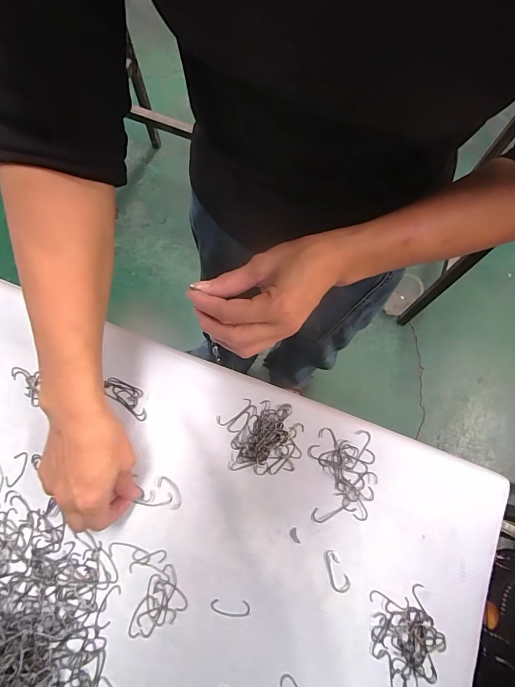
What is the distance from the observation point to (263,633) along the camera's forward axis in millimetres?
310

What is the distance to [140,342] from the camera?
0.384 metres

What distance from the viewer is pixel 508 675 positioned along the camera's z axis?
39.2 cm

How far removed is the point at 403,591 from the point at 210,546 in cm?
19.4

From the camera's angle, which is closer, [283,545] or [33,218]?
[33,218]

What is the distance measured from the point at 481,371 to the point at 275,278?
1217mm

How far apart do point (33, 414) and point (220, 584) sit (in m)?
0.262

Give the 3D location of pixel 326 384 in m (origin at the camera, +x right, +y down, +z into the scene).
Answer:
(0.257, 0.154, 1.255)

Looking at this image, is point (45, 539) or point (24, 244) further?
point (45, 539)

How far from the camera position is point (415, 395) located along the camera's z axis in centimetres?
115.2

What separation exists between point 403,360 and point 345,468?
944 millimetres

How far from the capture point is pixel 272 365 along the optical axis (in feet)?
3.822

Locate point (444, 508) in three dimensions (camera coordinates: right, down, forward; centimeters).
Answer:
(19.3, 17.0, 34.1)

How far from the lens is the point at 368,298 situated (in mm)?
481

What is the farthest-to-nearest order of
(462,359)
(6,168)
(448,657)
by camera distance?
(462,359)
(448,657)
(6,168)

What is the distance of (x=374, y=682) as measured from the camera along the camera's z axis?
0.299 m

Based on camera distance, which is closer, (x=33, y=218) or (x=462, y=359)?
(x=33, y=218)

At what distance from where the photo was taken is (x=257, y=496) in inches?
13.69

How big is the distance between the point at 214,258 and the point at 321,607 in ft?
1.425

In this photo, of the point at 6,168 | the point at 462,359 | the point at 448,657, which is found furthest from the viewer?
the point at 462,359

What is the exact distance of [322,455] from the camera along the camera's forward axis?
1.183 ft

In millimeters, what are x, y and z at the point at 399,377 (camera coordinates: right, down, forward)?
(498, 120, 1180)

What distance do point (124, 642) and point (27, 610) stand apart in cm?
9.5
